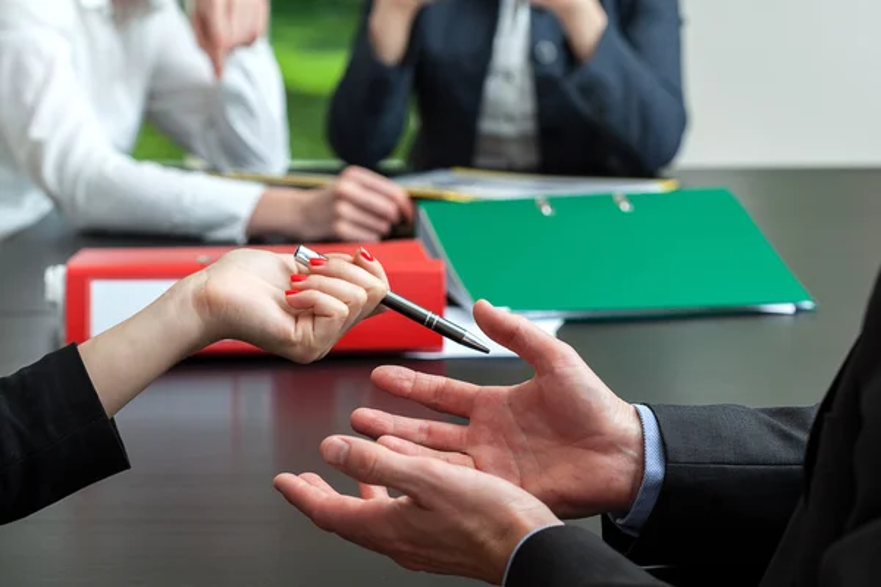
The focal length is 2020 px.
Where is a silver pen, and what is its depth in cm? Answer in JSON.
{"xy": [411, 310], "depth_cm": 126.3}
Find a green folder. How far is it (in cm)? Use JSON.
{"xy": [610, 254], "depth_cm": 159.8}
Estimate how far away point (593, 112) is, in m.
2.046
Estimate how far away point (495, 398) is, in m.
1.236
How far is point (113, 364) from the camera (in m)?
1.190
